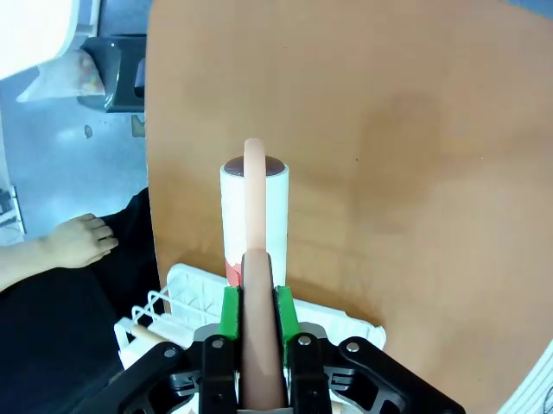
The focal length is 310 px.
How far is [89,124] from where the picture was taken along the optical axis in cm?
141.9

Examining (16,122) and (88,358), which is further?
(16,122)

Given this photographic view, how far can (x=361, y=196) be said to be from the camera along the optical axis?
31.2 centimetres

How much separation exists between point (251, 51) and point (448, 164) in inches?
9.02

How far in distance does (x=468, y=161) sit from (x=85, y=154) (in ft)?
5.93

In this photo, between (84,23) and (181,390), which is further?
(84,23)

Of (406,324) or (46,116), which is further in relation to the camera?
(46,116)

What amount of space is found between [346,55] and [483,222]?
210mm

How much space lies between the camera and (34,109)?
5.374ft

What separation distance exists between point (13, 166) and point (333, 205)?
309.8 centimetres

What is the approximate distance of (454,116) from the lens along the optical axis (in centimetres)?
24.4

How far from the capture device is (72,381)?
448 millimetres

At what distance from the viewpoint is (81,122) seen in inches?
56.61

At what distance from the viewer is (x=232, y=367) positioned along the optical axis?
0.296ft

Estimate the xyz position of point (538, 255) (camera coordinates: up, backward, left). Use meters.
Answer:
(-0.045, -0.245, -0.275)

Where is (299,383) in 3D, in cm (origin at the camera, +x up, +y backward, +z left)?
(-5.0, -8.3, -0.6)

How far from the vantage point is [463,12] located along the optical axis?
0.660ft

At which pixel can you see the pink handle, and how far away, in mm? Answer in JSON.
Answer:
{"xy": [257, 260], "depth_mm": 153}
